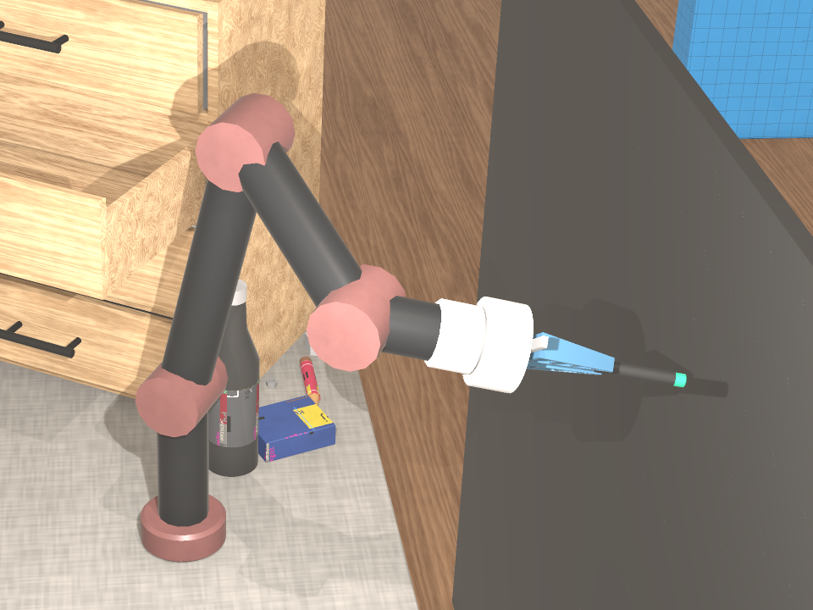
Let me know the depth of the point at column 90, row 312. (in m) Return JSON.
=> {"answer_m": 2.12}
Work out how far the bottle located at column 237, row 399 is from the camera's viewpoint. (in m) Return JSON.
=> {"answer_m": 1.99}
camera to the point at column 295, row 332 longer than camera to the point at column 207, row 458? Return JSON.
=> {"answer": true}
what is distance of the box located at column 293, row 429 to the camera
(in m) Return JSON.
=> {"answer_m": 2.08}
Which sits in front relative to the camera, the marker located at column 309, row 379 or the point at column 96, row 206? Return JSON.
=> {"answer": "point at column 96, row 206"}
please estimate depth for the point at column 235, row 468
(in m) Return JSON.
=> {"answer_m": 2.03}
